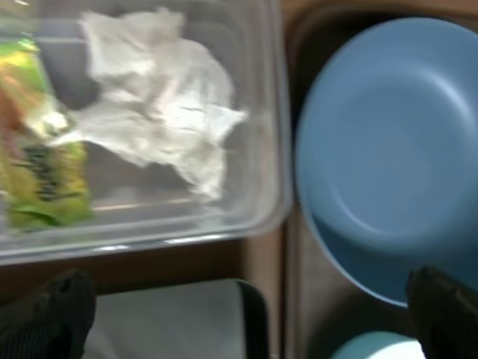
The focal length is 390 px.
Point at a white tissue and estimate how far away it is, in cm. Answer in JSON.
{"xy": [162, 119], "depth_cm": 23.9}
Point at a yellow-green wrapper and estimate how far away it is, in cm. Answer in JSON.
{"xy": [17, 122], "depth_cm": 21.2}
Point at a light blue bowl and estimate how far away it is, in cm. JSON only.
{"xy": [419, 151], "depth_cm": 31.8}
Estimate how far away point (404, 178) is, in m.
0.314
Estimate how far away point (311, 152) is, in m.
0.288
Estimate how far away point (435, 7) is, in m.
0.332
